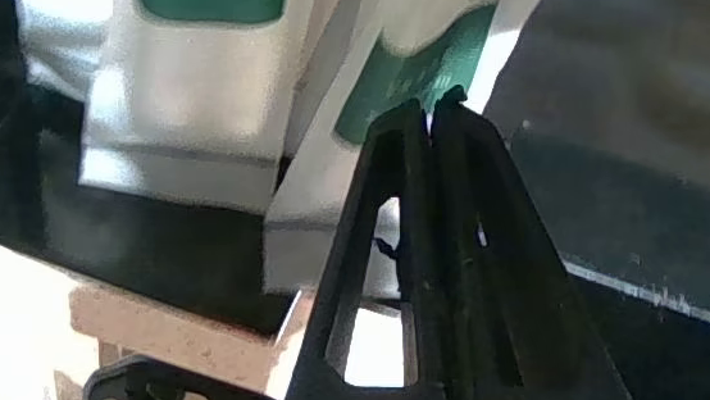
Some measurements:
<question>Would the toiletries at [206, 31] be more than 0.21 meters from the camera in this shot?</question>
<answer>No.</answer>
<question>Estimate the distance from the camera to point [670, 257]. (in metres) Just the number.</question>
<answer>0.194</answer>
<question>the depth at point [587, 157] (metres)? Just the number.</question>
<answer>0.178</answer>
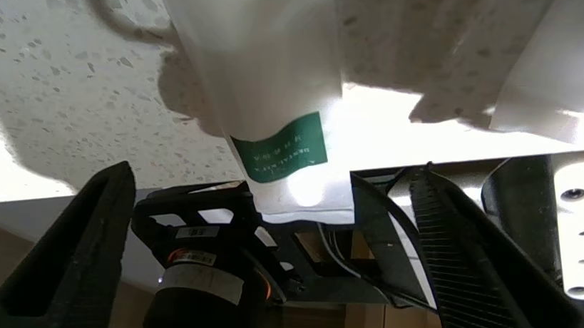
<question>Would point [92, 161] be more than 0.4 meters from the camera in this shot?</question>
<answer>No.</answer>
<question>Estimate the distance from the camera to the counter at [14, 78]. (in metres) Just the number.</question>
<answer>0.146</answer>
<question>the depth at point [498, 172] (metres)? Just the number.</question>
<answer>0.247</answer>
